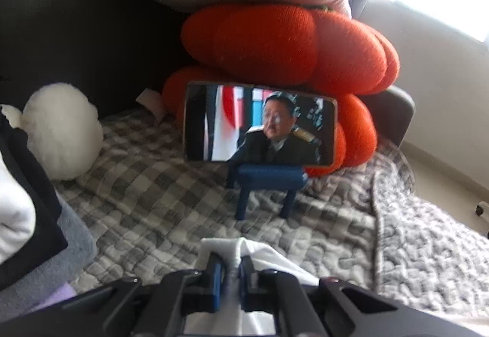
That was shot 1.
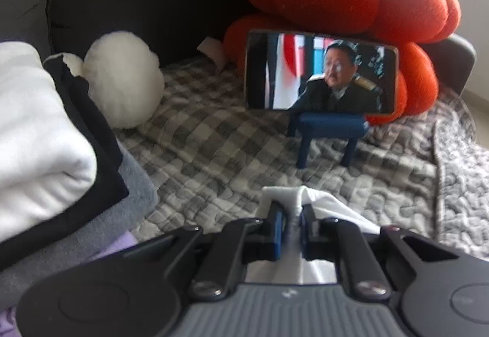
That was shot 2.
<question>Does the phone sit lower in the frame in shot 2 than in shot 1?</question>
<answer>No</answer>
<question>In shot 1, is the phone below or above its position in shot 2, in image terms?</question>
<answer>Below</answer>
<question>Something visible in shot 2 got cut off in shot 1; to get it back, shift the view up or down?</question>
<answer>Down</answer>
